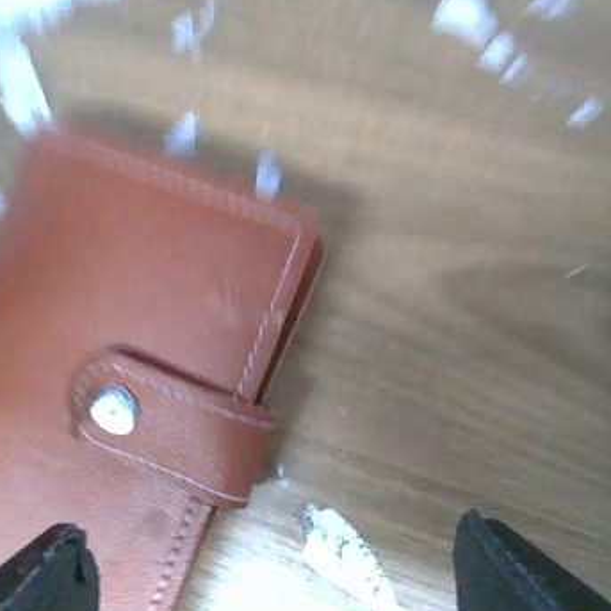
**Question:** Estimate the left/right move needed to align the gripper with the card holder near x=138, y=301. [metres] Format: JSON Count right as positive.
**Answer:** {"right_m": -0.029}

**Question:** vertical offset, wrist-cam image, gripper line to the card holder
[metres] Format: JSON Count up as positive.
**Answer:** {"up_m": 0.010}

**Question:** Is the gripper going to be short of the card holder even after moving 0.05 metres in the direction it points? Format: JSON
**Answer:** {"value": true}

